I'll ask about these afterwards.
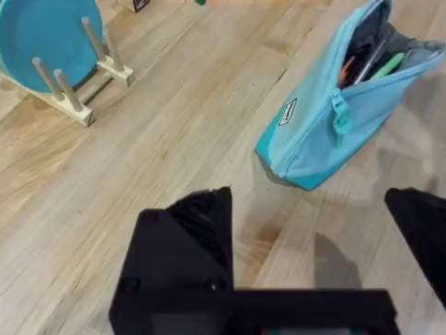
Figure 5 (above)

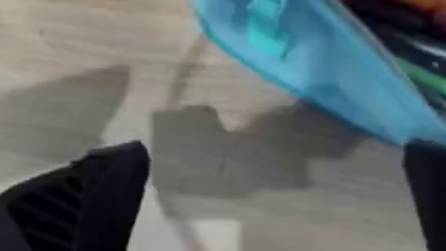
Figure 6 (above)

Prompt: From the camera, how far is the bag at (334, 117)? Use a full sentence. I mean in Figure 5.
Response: In camera coordinates, the bag at (334, 117) has a depth of 29 centimetres.

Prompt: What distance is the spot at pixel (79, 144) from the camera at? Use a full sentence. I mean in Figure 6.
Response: The distance between the lens and the spot at pixel (79, 144) is 31 centimetres.

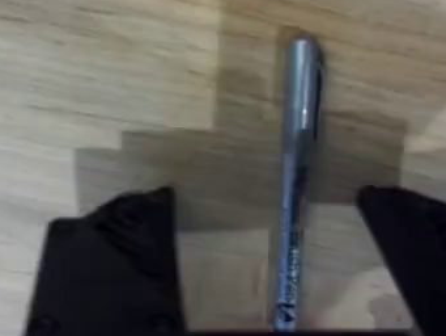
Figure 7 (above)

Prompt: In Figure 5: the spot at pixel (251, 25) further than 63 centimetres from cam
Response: Nope.

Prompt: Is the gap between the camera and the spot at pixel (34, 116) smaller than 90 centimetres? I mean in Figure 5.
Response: Yep.

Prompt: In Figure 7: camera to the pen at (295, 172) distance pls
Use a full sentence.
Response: Looking through the camera, the pen at (295, 172) is about 20 centimetres away.

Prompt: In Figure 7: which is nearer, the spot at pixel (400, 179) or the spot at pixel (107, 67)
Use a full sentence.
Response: Between the spot at pixel (400, 179) and the spot at pixel (107, 67), the one closer to the camera is the spot at pixel (107, 67).

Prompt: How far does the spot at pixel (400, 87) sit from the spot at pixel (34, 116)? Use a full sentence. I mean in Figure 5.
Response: The spot at pixel (34, 116) and the spot at pixel (400, 87) sit about 38 centimetres from each other.

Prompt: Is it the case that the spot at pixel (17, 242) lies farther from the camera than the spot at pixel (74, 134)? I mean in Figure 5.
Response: Nope.

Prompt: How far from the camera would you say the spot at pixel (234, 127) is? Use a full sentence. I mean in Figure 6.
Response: Measured from the camera, the spot at pixel (234, 127) is 30 centimetres away.

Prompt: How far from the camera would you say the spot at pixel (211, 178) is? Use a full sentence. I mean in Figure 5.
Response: The spot at pixel (211, 178) lies at roughly 36 centimetres from the camera.

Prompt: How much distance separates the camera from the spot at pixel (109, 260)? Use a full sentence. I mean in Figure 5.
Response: The spot at pixel (109, 260) is at a depth of 32 centimetres.

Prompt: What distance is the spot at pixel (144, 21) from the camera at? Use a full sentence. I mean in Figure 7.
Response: The z-distance from the camera to the spot at pixel (144, 21) is 18 centimetres.

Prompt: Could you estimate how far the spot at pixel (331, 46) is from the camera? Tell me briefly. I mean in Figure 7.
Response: The depth of the spot at pixel (331, 46) is 19 centimetres.

